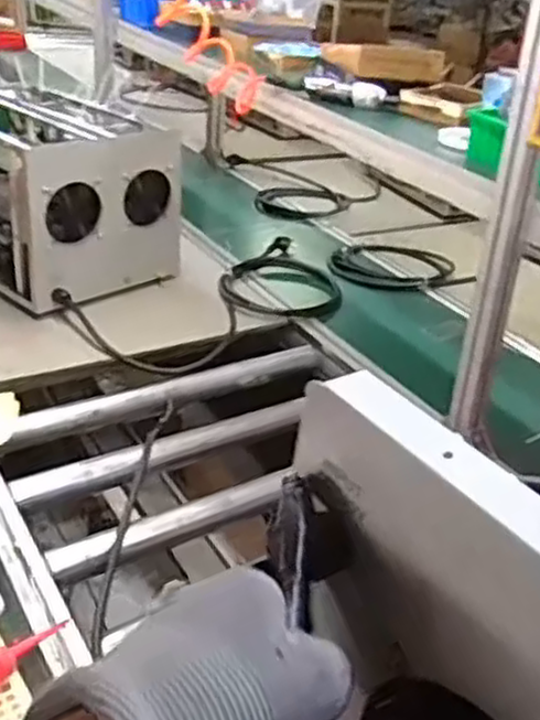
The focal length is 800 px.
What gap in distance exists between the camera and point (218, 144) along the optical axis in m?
2.572

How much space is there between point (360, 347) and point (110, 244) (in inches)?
20.43

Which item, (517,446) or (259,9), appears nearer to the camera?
(517,446)

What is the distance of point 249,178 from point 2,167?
113.4cm

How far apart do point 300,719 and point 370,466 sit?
101 mm

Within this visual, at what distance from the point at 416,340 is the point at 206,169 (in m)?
1.285

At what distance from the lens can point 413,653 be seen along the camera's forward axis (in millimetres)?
338

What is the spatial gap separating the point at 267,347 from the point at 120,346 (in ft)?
0.933

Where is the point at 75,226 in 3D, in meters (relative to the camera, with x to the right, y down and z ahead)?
(-0.349, -0.245, 1.494)

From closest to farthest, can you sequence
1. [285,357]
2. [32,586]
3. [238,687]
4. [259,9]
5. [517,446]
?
[238,687], [32,586], [517,446], [285,357], [259,9]

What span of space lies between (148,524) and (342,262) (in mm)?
892

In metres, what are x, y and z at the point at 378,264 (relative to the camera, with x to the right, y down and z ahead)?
(0.261, -0.231, 1.900)

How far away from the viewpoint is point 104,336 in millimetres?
1442

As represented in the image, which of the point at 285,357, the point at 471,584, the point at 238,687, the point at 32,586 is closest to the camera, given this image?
the point at 238,687

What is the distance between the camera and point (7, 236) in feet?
5.123

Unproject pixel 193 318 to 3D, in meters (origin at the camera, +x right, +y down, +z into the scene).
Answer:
(-0.143, -0.082, 1.561)

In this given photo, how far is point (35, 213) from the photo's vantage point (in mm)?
1437

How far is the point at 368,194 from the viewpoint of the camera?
7.574ft

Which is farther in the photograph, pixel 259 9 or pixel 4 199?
pixel 259 9

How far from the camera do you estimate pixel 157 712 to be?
24.8 cm

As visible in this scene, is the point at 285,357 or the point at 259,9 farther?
the point at 259,9

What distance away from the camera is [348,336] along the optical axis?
1.592 m

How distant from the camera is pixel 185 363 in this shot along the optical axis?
1.509m
